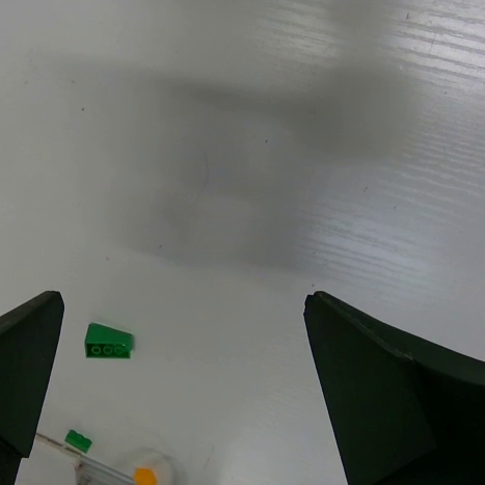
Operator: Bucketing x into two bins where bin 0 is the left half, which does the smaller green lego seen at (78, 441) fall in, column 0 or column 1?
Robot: column 0
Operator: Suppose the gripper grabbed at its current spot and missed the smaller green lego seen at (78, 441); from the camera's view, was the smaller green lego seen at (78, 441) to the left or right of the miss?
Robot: left
